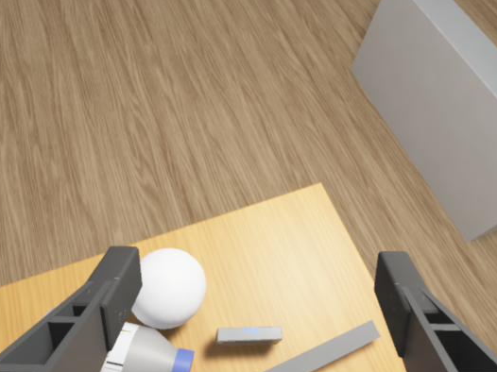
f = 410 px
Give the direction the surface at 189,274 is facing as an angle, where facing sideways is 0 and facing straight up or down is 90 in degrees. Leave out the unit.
52
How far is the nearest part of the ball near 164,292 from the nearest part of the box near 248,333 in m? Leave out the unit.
0.022
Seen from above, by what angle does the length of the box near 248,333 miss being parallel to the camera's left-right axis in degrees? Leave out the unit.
1
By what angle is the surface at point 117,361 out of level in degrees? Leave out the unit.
12
